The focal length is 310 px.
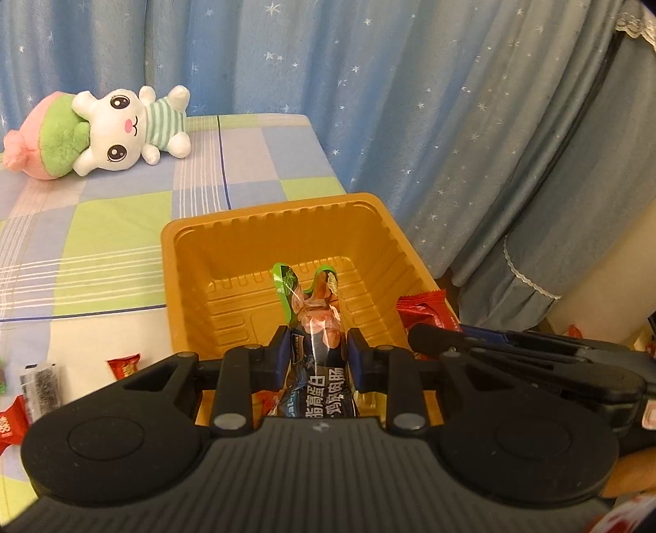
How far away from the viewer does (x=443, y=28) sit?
496mm

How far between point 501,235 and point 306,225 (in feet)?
3.651

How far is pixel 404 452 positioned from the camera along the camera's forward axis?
0.050m

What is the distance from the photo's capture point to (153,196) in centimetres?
35.8

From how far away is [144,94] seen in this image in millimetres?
351

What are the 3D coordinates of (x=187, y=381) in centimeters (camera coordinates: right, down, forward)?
(-3.8, 3.5, 7.7)

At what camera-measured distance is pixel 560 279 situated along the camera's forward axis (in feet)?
2.932

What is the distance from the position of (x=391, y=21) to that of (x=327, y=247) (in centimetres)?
59.3

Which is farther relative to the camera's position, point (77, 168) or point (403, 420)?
point (77, 168)

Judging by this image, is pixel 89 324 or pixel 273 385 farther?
pixel 89 324

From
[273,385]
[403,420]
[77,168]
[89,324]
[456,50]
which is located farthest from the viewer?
[456,50]

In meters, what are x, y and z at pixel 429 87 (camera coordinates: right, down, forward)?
(0.254, -0.405, 0.605)

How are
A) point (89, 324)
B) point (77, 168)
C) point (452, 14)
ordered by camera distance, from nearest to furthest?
point (89, 324) < point (77, 168) < point (452, 14)

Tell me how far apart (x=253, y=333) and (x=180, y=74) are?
561mm

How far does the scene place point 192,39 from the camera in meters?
0.471

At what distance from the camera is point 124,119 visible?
1.082 feet

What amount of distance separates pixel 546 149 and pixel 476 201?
350 millimetres

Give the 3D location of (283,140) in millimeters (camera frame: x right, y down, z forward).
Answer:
(-63, -206, 497)

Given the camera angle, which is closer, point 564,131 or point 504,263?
point 564,131

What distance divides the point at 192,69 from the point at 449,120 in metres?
0.721

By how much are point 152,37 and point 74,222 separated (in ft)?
1.261

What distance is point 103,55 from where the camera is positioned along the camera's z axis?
0.354 metres

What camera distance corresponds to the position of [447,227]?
1171mm
